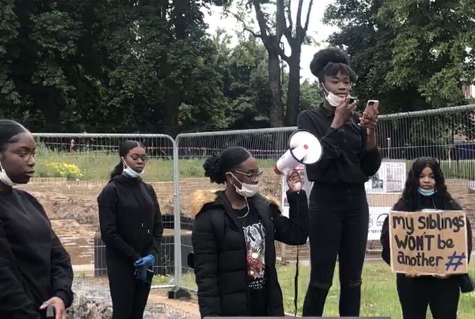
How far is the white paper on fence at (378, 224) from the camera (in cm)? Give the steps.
Edges: (379, 206), (379, 239)
Real span ≈ 30.7 cm
Span in pixels = 239 − 206 = 33 px
Focal length ≈ 660 px
Distance from the camera = focal length × real span ÷ span in pixels = 660 × 30.7 ÷ 33 = 614.0 cm
